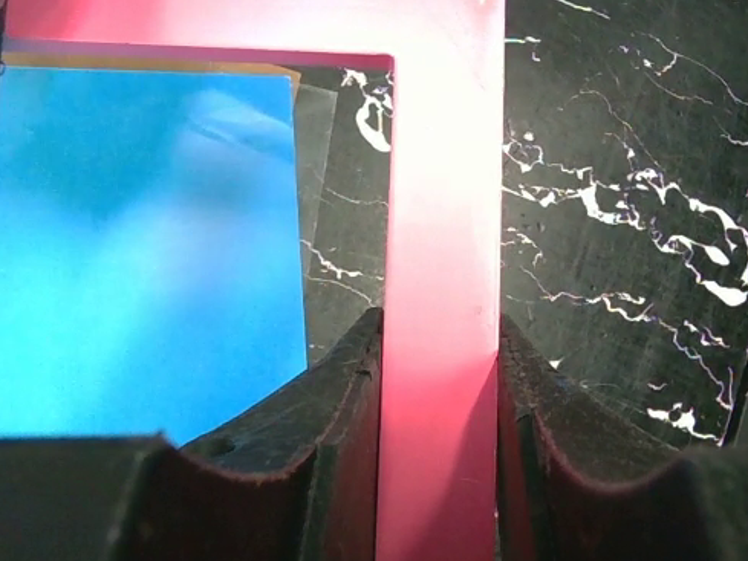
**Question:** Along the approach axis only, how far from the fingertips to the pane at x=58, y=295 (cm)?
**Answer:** 4.5 centimetres

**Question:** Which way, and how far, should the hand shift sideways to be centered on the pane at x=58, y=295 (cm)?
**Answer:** left: 12.8 centimetres

